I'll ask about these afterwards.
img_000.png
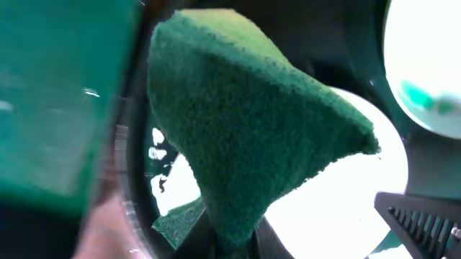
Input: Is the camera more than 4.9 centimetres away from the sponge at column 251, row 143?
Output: yes
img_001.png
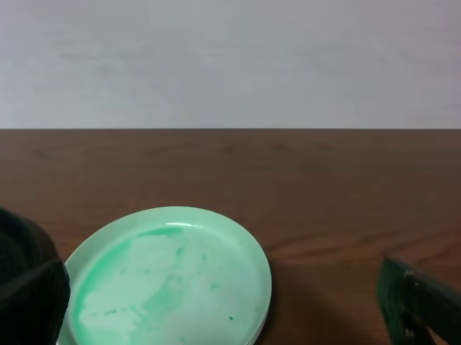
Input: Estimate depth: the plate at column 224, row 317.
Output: ~25.8 centimetres
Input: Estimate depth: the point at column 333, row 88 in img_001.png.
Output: ~58.4 centimetres
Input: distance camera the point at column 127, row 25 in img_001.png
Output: ~52.1 centimetres
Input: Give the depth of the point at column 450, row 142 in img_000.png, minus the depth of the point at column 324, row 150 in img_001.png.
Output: -35.4 centimetres
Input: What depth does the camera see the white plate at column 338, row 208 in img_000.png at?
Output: ~21.0 centimetres
